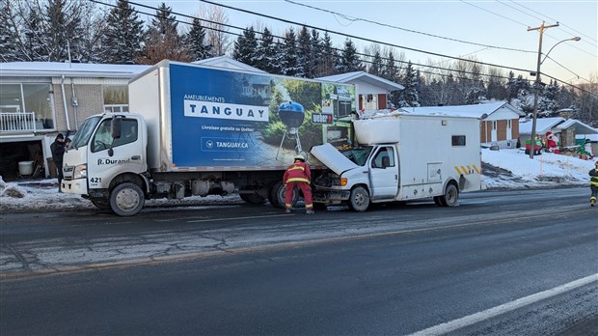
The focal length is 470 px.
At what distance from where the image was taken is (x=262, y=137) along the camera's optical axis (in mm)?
12734

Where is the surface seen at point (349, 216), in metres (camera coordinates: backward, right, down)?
(-11.75, 1.27, 1.22)

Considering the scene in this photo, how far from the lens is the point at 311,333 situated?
4102 millimetres

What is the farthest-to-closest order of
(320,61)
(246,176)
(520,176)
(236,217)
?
(320,61) > (520,176) > (246,176) > (236,217)

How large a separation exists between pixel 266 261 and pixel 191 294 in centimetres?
173

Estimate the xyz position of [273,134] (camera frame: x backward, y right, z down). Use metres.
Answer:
(-12.96, -0.71, -0.92)

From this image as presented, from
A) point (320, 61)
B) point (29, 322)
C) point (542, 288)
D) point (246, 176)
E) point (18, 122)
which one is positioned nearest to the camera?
point (29, 322)

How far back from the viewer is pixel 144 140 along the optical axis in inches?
447

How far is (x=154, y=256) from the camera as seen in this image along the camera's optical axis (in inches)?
259

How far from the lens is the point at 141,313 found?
441 centimetres

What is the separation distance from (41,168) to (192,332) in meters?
20.8

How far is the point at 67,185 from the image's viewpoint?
11164 mm

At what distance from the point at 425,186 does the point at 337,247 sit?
7.83 meters

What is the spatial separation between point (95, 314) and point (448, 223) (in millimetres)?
8402

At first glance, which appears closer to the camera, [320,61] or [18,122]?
[18,122]

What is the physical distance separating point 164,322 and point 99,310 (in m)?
0.72

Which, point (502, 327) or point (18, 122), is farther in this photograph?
point (18, 122)

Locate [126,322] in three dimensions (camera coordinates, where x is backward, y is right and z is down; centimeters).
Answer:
(-419, -154, 138)

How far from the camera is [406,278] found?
596 cm

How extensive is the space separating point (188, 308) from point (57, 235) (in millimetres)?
4687

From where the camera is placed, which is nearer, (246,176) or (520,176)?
(246,176)

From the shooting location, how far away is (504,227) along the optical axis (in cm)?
1041

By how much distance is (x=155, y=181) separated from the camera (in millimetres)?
11719
